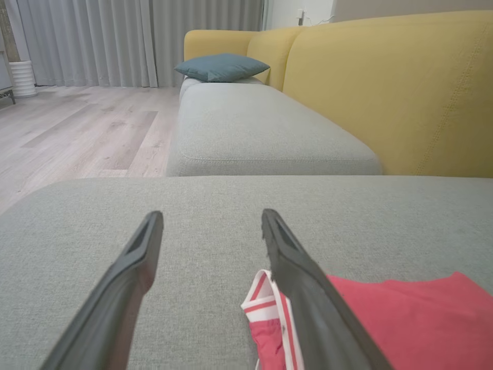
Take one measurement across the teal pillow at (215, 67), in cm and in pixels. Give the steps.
True span ~ 66.0 cm
Opposite edges: (174, 67), (269, 67)
Apparent span = 269 - 174 = 95 px
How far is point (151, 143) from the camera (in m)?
1.600
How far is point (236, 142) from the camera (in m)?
0.644
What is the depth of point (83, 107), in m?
2.401
